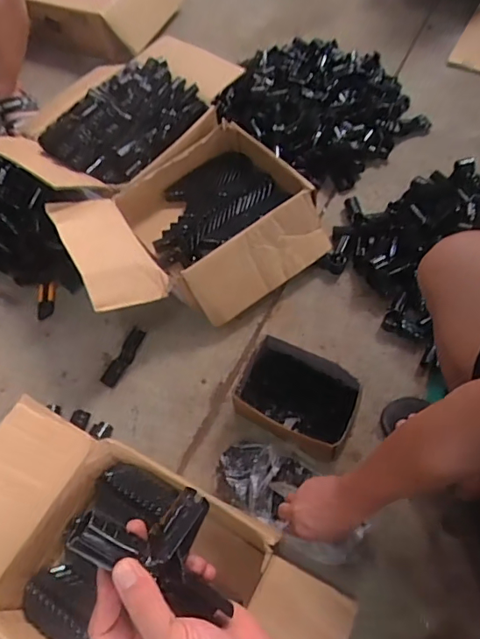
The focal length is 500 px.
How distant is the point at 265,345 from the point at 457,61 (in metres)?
1.207

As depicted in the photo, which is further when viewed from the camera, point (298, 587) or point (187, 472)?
point (187, 472)

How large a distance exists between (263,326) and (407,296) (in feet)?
0.989

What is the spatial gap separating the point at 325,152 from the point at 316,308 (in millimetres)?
388

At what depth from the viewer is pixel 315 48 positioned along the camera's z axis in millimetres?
1388

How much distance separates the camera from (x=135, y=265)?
0.919 meters

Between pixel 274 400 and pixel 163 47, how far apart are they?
85.2 centimetres

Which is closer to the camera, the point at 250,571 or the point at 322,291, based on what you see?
the point at 250,571

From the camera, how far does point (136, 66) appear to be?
3.835ft

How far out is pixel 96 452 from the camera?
30.51 inches

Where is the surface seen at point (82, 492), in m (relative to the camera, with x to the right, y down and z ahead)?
(-0.249, 0.273, 0.795)

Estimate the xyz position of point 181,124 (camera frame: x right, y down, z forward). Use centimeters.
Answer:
(-12.9, -43.2, 111.5)

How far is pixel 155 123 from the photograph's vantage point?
1.083 meters

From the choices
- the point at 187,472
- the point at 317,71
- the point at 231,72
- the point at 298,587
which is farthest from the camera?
the point at 317,71

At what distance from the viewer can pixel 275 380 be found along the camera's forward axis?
0.923 metres

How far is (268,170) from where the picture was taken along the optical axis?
109.5 centimetres

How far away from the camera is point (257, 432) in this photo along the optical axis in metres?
0.900

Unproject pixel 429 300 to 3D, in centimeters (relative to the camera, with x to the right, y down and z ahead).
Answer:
(22.6, -2.2, 60.0)

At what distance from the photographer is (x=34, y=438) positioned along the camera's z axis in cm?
74.3

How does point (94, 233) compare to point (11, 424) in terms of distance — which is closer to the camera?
point (11, 424)

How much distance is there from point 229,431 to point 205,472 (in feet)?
0.267

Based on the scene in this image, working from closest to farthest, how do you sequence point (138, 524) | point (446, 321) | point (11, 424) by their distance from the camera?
point (138, 524) < point (446, 321) < point (11, 424)

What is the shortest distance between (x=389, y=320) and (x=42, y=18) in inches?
53.56
